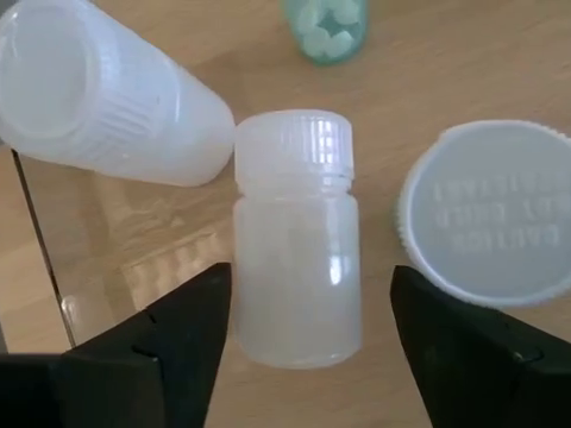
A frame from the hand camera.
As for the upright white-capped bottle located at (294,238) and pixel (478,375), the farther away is the upright white-capped bottle located at (294,238).
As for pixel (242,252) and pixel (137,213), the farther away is pixel (137,213).
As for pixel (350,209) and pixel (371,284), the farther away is pixel (371,284).
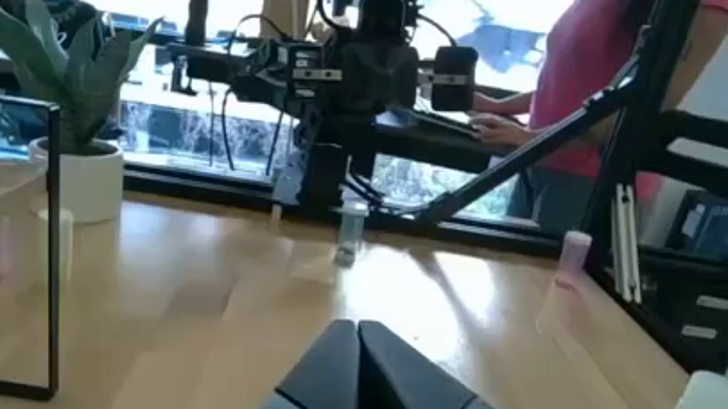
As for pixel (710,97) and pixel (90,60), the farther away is pixel (710,97).
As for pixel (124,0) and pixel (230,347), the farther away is pixel (124,0).
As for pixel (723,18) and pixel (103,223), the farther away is pixel (723,18).
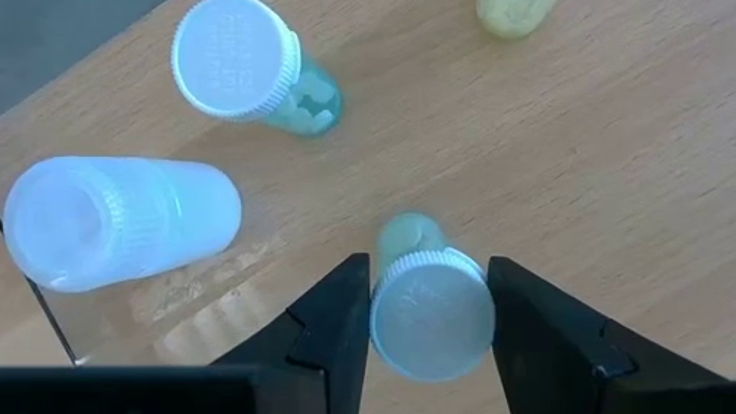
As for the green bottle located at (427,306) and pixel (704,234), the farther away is pixel (704,234).
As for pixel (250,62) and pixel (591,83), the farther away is pixel (591,83).
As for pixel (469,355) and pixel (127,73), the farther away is pixel (127,73).
